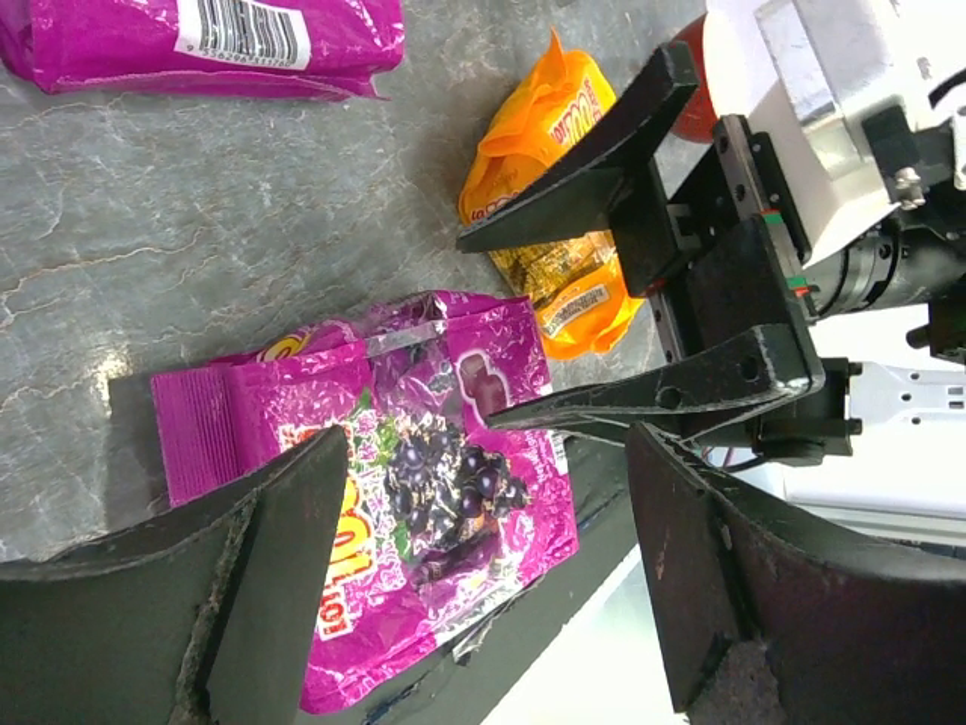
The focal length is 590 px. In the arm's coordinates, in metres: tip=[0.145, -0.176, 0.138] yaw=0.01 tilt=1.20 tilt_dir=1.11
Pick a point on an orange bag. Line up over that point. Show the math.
Orange bag: at (571, 280)
Where the gripper would land: (233, 433)
Gap right in the picture ≈ 0.188 m
Gap up in the picture ≈ 0.091 m
Picture right, in the arm's axes = (cos(yaw), sin(yaw)) = (cos(0.01), sin(0.01)) = (1.000, 0.010)
Picture up, in the arm's axes = (-sin(yaw), cos(yaw)) = (-0.010, 1.000)
Move = gap right × picture right + gap up × picture up = 0.188 × (1.000, 0.010) + 0.091 × (-0.010, 1.000) = (0.187, 0.093) m
Goal = tip + move = (0.145, -0.176) + (0.187, 0.093) = (0.332, -0.083) m
Length of the move = √(0.187² + 0.093²) = 0.209 m
Lined up before the move (within 0.02 m)? 0.209 ≥ 0.02, so no
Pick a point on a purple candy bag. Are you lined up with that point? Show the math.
Purple candy bag: at (458, 509)
Where the gripper would land: (233, 433)
Gap right in the picture ≈ 0.077 m
Gap up in the picture ≈ -0.034 m
Picture right, in the arm's axes = (cos(yaw), sin(yaw)) = (cos(0.01), sin(0.01)) = (1.000, 0.010)
Picture up, in the arm's axes = (-sin(yaw), cos(yaw)) = (-0.010, 1.000)
Move = gap right × picture right + gap up × picture up = 0.077 × (1.000, 0.010) + (-0.034) × (-0.010, 1.000) = (0.077, -0.033) m
Goal = tip + move = (0.145, -0.176) + (0.077, -0.033) = (0.222, -0.209) m
Length of the move = √(0.077² + (-0.033)²) = 0.084 m
Lined up (within 0.02 m)? 0.084 ≥ 0.02, so no
